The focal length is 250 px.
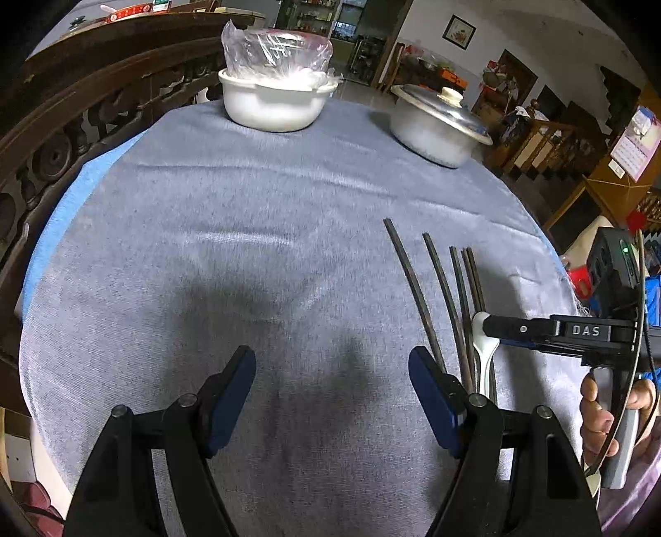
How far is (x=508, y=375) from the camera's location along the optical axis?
197 mm

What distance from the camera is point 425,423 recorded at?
0.156m

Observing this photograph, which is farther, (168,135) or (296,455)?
(168,135)

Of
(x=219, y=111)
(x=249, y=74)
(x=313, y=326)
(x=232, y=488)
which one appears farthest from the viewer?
(x=219, y=111)

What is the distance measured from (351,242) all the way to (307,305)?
80mm

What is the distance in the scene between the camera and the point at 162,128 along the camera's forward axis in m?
0.264

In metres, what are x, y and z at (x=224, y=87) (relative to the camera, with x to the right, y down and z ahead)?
(-0.149, -0.276, 0.255)

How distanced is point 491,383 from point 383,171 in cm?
29.4

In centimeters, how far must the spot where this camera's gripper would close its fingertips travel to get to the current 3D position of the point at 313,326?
4.7

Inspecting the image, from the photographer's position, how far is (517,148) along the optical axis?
81.69 inches

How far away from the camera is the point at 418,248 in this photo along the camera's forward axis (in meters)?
0.251

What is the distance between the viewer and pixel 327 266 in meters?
0.207

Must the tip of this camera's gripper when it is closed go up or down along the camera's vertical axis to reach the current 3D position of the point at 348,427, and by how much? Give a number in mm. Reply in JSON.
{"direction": "down", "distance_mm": 57}

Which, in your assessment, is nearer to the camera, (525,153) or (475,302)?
(475,302)

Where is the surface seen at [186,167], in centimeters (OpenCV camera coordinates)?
(-16.0, -12.9, 22.9)

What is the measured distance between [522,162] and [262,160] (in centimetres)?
337.4

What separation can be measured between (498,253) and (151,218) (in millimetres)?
419

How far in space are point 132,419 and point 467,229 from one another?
1.243ft

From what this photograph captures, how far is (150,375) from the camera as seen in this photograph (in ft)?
0.405

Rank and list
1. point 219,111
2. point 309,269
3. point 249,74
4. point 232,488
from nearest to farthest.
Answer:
point 232,488 → point 309,269 → point 249,74 → point 219,111

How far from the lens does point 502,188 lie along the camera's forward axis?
0.483 m

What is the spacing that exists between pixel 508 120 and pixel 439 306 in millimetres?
3203

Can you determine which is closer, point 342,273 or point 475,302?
point 342,273

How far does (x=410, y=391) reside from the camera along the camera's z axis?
0.167 meters

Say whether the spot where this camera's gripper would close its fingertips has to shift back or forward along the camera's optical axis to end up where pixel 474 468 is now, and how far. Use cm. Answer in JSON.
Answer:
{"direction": "back", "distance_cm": 8.5}

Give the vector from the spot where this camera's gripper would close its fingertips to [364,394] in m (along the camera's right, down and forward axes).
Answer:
(0.024, 0.040, 0.028)

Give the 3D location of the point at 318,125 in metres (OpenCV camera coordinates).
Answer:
(-0.019, -0.261, 0.362)
